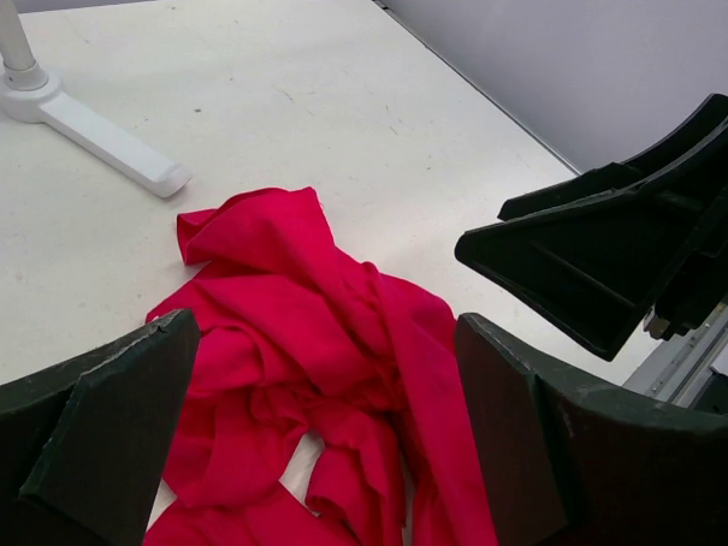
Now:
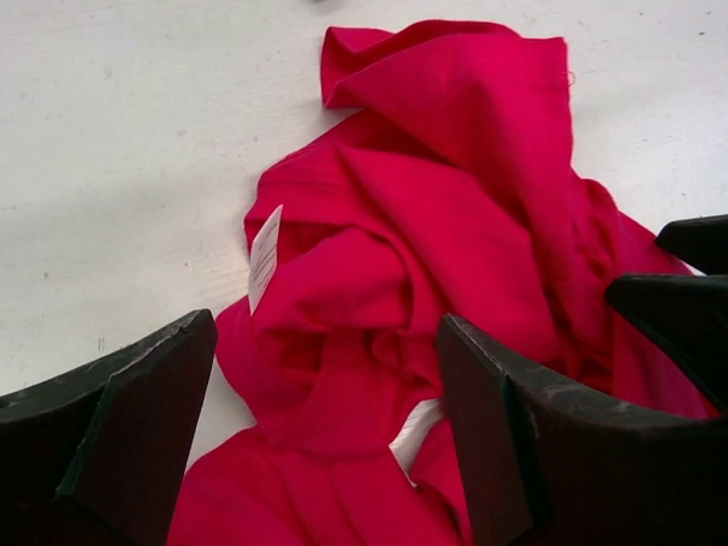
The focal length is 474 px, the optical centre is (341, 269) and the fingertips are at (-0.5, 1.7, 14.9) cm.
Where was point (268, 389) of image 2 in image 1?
[178, 459]
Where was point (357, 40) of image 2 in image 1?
[197, 217]
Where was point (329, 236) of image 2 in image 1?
[202, 337]
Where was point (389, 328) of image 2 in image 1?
[253, 386]
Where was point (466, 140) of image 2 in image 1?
[273, 255]
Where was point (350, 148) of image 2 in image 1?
[204, 281]
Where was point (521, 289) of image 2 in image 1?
[329, 331]
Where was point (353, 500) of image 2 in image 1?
[266, 536]
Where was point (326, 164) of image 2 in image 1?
[190, 295]
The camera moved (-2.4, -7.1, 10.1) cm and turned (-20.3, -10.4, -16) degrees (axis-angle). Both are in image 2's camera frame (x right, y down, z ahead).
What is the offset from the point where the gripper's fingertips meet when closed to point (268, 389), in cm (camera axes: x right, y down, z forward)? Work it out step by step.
Same point in image 1: (178, 459)
Lens distortion: small
With the camera's turn undone = (178, 459) rotated by (20.3, 10.4, 16) degrees = (257, 244)
Shift in y = 244 - 389 = -145 px
Pixels from centre = 244 - 269 = -25 px
Depth = (focal length * move down - pixels from centre * move ahead) / shift = (474 * (-7.1) - (-25) * 10.1) / (-145) = (-3365.4 - (-252.5)) / (-145) = -3112.9 / (-145) = 21.5 cm
Right of the camera = (x - centre x) * depth / focal length = (268 - 341) * 21.5 / 474 = -3.3 cm
Down from the camera = (y - centre y) * depth / focal length = (389 - 269) * 21.5 / 474 = 5.4 cm
From the fingertips = (right, down, depth) - fingertips = (-3.3, 5.4, 21.5) - (-0.5, 1.7, 14.9) = (-2.8, 3.7, 6.6) cm
Would closing now pinch that exact spot? no
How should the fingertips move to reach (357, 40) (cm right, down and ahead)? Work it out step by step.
Same point in image 1: (197, 217)
Lens distortion: small
With the camera's turn undone = (197, 217) rotated by (20.3, 10.4, 16) degrees = (321, 9)
Shift in x = 321 - 357 = -36 px
Pixels from centre = 321 - 341 = -20 px
Depth = (focal length * move right - pixels from centre * move ahead) / shift = (474 * (-2.4) - (-20) * 10.1) / (-36) = (-1137.6 - (-202)) / (-36) = -935.6 / (-36) = 26.0 cm
Right of the camera = (x - centre x) * depth / focal length = (357 - 341) * 26.0 / 474 = 0.9 cm
Down from the camera = (y - centre y) * depth / focal length = (40 - 269) * 26.0 / 474 = -12.6 cm
From the fingertips = (right, down, depth) - fingertips = (0.9, -12.6, 26.0) - (-0.5, 1.7, 14.9) = (1.4, -14.3, 11.1) cm
Would closing now pinch that exact spot? no
